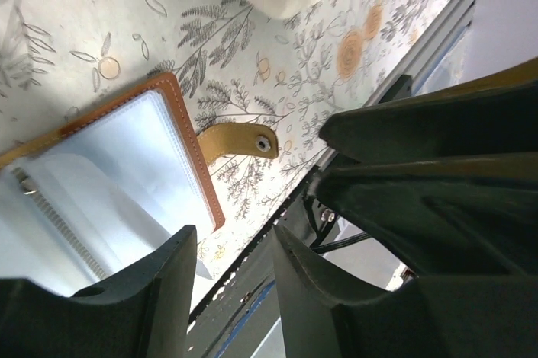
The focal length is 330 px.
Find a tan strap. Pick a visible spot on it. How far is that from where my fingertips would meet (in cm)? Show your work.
Where the fingertips would meet: pixel (235, 227), depth ~ 14.9 cm
Tan strap: pixel (230, 139), depth ~ 19.6 cm
Forward = object depth - fingertip depth = 19.6 - 14.9 = 4.7 cm
Right of the fingertips ~ -0.4 cm
Down from the fingertips ~ -4.7 cm
Distance = sqrt(forward**2 + right**2 + down**2) = sqrt(4.7**2 + (-0.4)**2 + (-4.7)**2) = 6.7 cm
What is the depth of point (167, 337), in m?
0.085
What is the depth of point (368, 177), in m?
0.105
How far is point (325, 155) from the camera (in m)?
0.303
